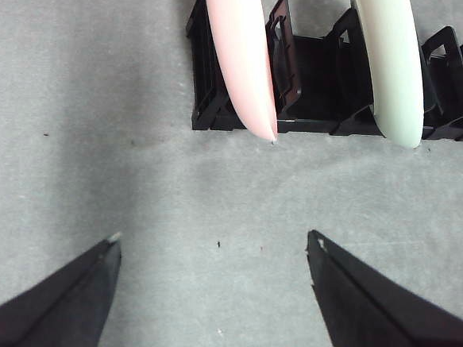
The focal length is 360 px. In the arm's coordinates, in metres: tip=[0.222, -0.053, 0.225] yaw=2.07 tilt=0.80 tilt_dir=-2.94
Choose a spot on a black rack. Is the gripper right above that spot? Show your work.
Black rack: pixel (321, 75)
Where the gripper would land: (146, 283)
Offset right in the picture ≈ 0.179 m
Offset up in the picture ≈ 0.227 m
Picture right, in the arm's axes = (cos(yaw), sin(yaw)) = (cos(2.07), sin(2.07)) = (-0.479, 0.878)
Picture up, in the arm's axes = (-sin(yaw), cos(yaw)) = (-0.878, -0.479)
Move = offset right * picture right + offset up * picture up = 0.179 * (-0.479, 0.878) + 0.227 * (-0.878, -0.479) = (-0.285, 0.048) m
Goal = tip + move = (0.222, -0.053) + (-0.285, 0.048) = (-0.063, -0.005) m
Distance to move = sqrt((-0.285)^2 + 0.048^2) = 0.289 m
Lined up (within 0.02 m)? 0.289 >= 0.02, so no
